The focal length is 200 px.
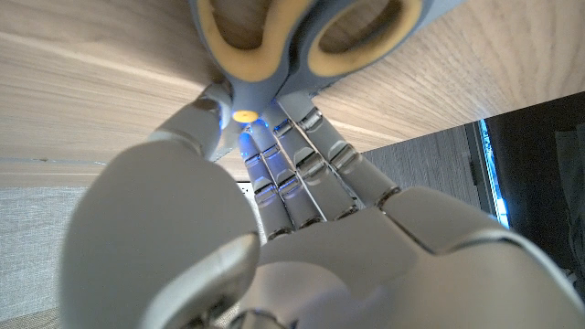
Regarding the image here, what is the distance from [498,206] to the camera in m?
1.037

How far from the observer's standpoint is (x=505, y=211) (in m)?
1.018

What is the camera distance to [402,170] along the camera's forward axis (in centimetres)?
142.9
